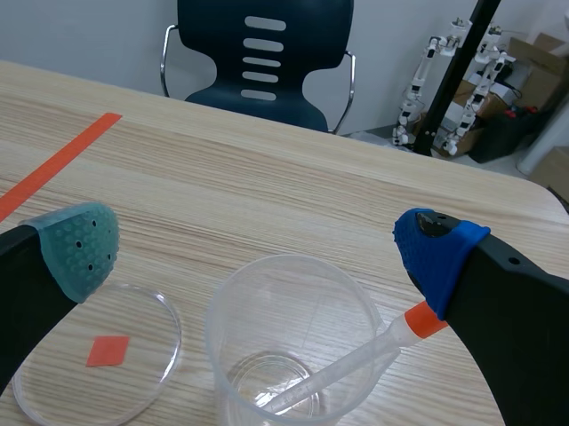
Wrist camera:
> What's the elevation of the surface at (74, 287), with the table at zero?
around 14.4 cm
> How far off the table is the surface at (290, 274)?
around 8.5 cm
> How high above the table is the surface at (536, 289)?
around 18.3 cm
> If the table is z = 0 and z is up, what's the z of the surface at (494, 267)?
around 17.7 cm
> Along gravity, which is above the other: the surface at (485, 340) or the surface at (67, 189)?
the surface at (485, 340)
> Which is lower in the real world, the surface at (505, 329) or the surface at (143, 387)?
the surface at (143, 387)
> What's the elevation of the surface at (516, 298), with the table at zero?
around 17.8 cm
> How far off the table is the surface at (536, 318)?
around 17.9 cm
